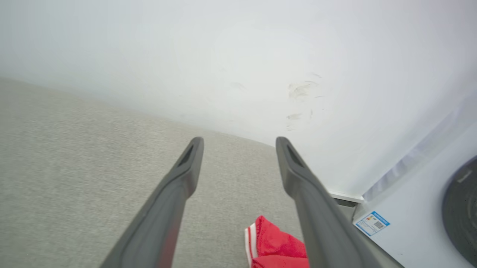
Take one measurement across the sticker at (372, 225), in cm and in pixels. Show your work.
Real span ≈ 9.0 cm
Edges: (366, 215), (377, 232)
Span in pixels = √((377 − 366)² + (232 − 215)²) = 20 px
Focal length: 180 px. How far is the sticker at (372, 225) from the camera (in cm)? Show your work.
Distance from the camera = focal length × real span ÷ span in pixels = 180 × 9.0 ÷ 20 = 81.0 cm
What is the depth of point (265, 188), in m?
0.326
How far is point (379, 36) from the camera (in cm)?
48.1
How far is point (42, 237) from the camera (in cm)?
16.5
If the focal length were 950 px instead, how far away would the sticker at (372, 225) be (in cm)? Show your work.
Distance from the camera = focal length × real span ÷ span in pixels = 950 × 9.0 ÷ 20 = 427.5 cm
